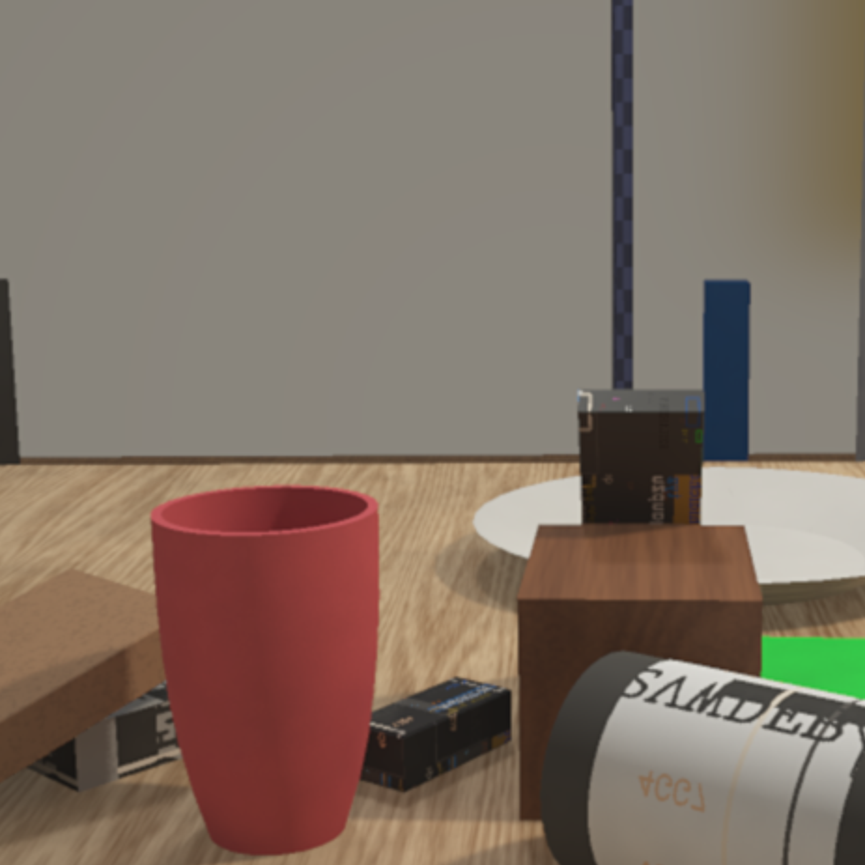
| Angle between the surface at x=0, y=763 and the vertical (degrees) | 0 |
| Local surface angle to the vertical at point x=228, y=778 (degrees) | 12 |
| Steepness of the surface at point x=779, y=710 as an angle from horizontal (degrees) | 17 |
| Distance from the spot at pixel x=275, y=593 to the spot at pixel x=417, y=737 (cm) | 9 |
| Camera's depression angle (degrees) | 10 |
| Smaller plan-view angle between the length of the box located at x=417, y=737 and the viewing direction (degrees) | 40 |
